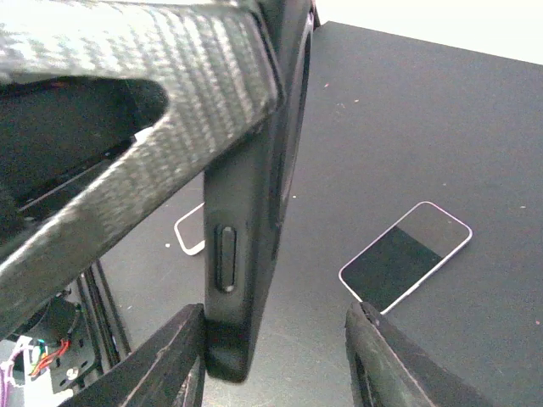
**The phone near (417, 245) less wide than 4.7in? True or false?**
true

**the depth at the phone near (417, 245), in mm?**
about 383mm

